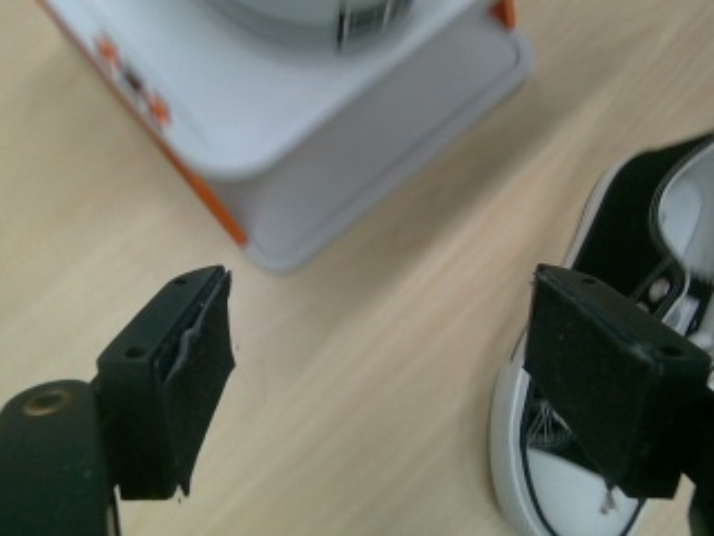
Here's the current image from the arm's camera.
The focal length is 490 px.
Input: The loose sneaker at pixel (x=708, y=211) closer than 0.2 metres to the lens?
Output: no
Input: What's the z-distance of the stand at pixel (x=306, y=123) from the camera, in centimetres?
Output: 14.6 centimetres
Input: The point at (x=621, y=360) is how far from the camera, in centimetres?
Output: 7.5 centimetres
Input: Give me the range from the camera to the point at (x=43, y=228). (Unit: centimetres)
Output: 29.8 centimetres
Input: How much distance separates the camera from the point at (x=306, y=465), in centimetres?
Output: 29.2 centimetres
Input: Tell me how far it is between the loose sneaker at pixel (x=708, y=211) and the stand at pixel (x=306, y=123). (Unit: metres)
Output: 0.271 metres
